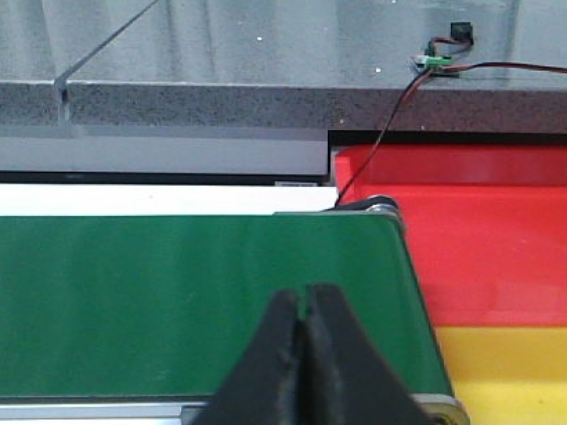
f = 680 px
fingertips to the red plastic tray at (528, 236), forward component along the gripper's axis only? The red plastic tray: 37.0 cm.
Side of the red plastic tray with respect to the end effector: left or right? Right, no doubt.
